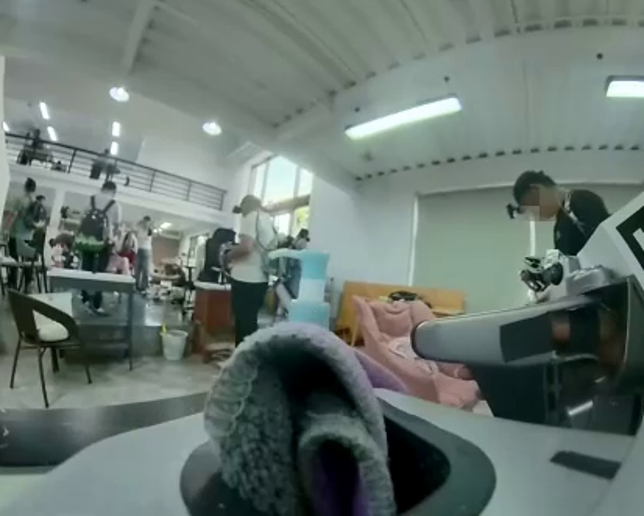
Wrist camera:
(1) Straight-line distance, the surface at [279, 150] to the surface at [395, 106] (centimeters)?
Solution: Just about 160.3 centimeters.
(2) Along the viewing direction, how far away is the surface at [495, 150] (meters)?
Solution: I'd say 2.722 meters.
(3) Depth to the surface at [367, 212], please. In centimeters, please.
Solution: About 430.2 centimeters from the camera.
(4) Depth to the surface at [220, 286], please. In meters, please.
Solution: I'd estimate 2.326 meters.
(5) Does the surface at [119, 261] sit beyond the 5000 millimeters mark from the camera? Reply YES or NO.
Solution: NO
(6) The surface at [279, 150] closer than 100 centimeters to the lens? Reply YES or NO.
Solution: NO
